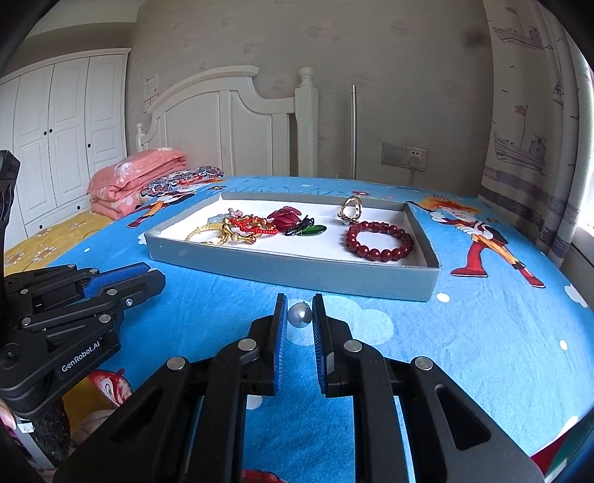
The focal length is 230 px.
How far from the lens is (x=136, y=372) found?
0.103m

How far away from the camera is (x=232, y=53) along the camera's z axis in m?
0.836

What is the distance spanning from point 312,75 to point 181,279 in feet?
3.054

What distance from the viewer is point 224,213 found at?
0.331 metres

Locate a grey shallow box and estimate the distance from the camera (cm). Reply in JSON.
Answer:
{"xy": [297, 269], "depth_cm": 17.5}

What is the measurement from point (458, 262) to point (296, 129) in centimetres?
84.1

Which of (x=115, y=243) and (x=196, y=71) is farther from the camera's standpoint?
(x=196, y=71)

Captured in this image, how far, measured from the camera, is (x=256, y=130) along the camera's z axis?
0.928 m

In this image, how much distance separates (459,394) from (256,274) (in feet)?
0.554

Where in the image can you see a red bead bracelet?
(378, 239)

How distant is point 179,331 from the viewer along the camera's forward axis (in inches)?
5.52

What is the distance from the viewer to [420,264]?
193 mm

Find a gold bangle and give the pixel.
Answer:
[208, 233]

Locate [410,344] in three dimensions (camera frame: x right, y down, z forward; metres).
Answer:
(0.073, 0.065, 0.127)

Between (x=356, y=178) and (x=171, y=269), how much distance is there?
80.4cm

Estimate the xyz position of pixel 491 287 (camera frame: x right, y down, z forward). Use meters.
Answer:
(0.193, 0.042, 0.166)

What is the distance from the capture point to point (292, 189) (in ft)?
1.562

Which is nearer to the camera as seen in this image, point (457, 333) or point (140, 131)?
point (457, 333)

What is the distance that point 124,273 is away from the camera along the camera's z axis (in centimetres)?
13.1

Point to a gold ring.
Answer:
(351, 210)

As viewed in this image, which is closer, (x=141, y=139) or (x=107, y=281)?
(x=107, y=281)

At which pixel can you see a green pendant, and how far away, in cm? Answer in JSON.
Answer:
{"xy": [314, 230], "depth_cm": 26.5}
